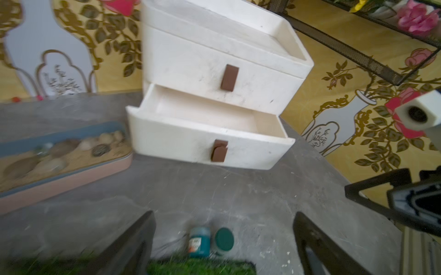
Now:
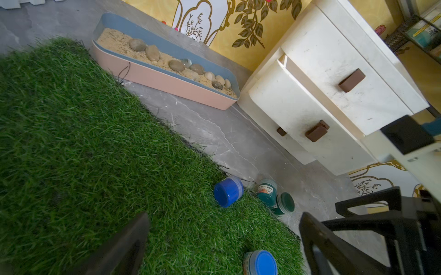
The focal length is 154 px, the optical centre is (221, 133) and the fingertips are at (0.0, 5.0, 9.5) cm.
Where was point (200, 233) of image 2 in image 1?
out of view
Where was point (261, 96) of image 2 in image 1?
[142, 147]
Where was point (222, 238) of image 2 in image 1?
out of view
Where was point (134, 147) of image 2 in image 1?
out of view
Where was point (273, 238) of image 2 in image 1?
out of view
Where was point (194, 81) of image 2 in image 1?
[53, 175]
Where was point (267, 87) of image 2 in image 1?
[140, 138]
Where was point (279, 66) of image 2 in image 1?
[132, 115]
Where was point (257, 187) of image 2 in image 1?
[187, 244]
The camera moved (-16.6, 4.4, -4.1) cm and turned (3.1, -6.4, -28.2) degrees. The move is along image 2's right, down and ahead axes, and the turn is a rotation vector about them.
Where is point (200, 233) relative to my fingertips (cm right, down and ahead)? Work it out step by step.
Match in image 1: out of view, so can't triangulate
Depth: about 19.2 cm
Right of the camera: about -2.6 cm
Down from the camera: about 11.7 cm
From the fingertips = (right, down, depth) - fingertips = (-2.6, 11.7, 19.2) - (0.0, 5.0, 9.5) = (-2.6, 6.7, 9.7) cm
Would the fingertips close on that exact spot? no
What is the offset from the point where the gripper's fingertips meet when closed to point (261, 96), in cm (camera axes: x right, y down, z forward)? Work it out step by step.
Match in image 1: (142, 147)
Lens distortion: small
Corrected for the turn = (142, 147) rotated by (-3.1, 6.4, 28.2) degrees = (163, 121)
Shift in x = 163 - 261 = -98 px
Pixels from centre = 163 - 221 = -58 px
Depth = (focal length * move right - pixels from centre * move ahead) / shift = (154 * (-16.6) - (-58) * (-4.1)) / (-98) = (-2556.4 - 237.8) / (-98) = -2794.2 / (-98) = 28.5 cm
Right of the camera: about 7.3 cm
Down from the camera: about -6.5 cm
From the fingertips = (right, down, depth) - fingertips = (7.3, -6.5, 28.5) - (0.0, 5.0, 9.5) = (7.3, -11.5, 19.0) cm
Would the fingertips close on that exact spot? no
